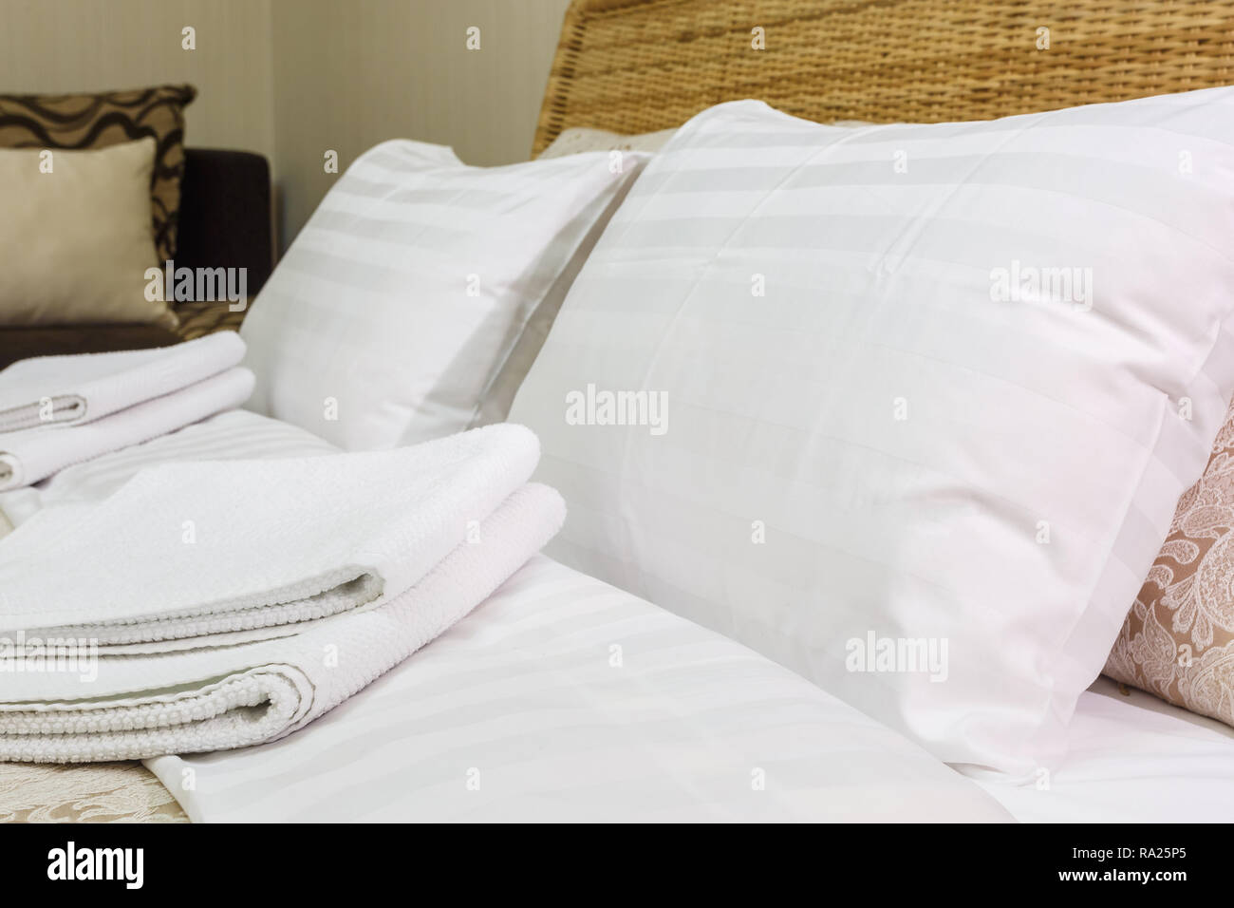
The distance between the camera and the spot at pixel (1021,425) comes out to 1.28 meters.
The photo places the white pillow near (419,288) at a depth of 1.99 meters.
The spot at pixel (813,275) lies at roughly 1.44 meters from the camera.
